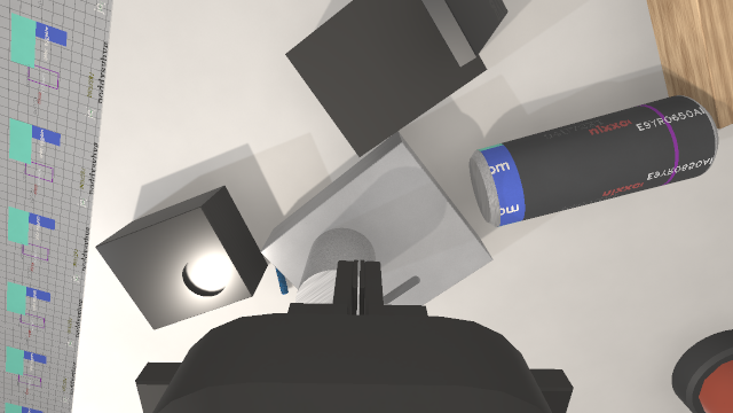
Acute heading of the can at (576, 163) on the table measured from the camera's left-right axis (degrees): 16
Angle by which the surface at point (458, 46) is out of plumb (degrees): 60
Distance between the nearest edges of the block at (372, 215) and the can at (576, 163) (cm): 1.1
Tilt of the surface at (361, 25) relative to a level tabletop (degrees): 0
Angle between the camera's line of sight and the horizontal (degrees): 69
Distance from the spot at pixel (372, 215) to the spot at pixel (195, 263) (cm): 12.7
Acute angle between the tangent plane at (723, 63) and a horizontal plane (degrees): 0
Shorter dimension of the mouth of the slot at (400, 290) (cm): 0.7
